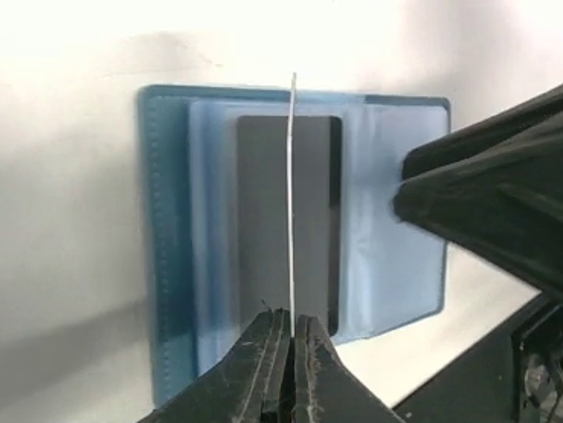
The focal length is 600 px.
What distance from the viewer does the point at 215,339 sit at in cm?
19.4

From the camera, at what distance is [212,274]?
0.630 ft

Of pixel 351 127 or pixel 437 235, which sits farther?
pixel 351 127

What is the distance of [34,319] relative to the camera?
0.529ft

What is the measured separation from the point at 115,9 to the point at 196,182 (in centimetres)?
5.2

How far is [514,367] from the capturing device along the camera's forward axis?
389mm

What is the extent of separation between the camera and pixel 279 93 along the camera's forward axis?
21.4 centimetres

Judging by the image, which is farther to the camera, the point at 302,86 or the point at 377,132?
the point at 377,132

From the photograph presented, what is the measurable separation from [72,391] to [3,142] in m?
0.071

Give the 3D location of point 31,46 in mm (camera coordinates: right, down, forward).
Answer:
(-62, -41, 154)

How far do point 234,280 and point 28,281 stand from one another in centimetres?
6.4

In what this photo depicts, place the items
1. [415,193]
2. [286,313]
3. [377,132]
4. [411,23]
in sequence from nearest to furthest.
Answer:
[286,313]
[415,193]
[377,132]
[411,23]

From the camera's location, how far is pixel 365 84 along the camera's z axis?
24.7 centimetres

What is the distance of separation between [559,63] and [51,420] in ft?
1.173

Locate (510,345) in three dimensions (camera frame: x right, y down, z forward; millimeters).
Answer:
(152, 89, 382)

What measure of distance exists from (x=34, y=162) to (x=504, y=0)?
26.4 cm

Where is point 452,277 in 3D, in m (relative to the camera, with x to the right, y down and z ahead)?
(0.092, 0.035, 0.315)

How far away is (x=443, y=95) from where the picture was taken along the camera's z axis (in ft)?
0.949

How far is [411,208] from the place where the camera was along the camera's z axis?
0.203 meters

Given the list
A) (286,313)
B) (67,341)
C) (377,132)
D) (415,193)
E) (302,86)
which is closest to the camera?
(286,313)

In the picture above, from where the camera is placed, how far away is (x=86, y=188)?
168 millimetres

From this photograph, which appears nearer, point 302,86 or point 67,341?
point 67,341

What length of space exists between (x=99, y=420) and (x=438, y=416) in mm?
211
